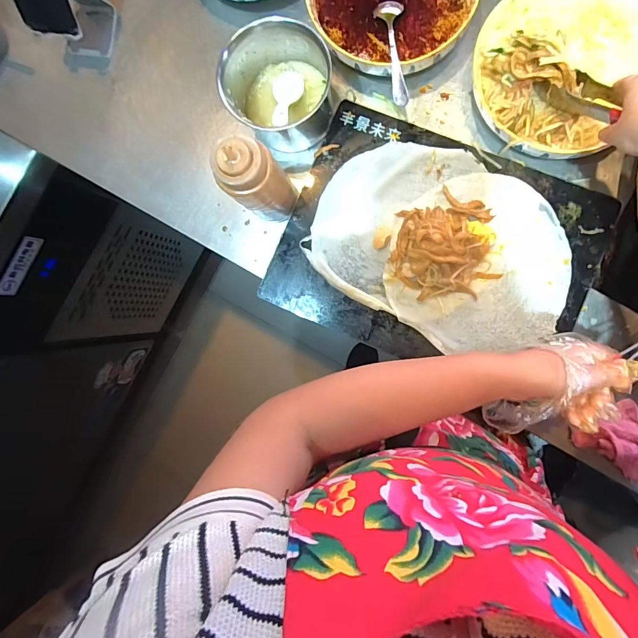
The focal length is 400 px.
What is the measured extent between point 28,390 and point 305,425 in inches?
32.80

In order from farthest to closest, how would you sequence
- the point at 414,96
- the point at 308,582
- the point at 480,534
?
the point at 414,96 > the point at 480,534 > the point at 308,582

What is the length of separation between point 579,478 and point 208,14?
119.0 cm

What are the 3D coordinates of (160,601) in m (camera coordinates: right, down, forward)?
(-0.073, 0.133, 0.218)

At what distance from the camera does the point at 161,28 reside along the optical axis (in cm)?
61.4

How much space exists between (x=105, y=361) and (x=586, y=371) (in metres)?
1.10

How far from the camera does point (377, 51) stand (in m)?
0.50

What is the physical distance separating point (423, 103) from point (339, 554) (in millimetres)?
547

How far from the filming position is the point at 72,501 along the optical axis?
1357 mm

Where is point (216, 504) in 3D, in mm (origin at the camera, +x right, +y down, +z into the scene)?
(-62, 115, 277)

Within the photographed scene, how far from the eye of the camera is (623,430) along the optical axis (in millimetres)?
461

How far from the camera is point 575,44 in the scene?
1.374 ft

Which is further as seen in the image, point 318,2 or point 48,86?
point 48,86

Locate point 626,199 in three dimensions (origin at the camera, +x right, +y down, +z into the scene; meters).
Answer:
(0.406, -0.157, 0.474)

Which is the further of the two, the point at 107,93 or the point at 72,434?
the point at 72,434

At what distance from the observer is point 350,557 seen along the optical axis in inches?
8.77

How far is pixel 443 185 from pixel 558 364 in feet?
0.90

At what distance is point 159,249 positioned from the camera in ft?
3.49

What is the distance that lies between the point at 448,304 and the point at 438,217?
0.11 m

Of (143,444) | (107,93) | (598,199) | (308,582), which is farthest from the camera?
(143,444)

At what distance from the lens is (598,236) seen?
466 millimetres

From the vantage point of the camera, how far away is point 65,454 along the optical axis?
117.2 centimetres

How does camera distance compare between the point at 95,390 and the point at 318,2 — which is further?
the point at 95,390
